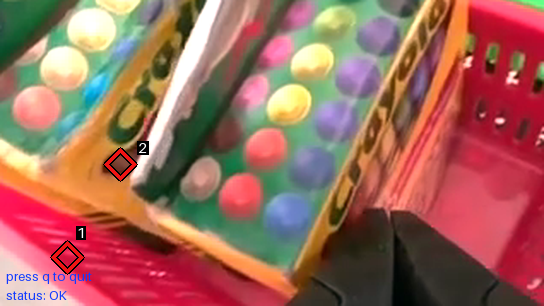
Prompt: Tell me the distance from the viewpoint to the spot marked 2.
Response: 0.104m

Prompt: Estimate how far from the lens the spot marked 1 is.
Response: 0.144m

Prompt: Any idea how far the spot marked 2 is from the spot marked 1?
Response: 0.052m

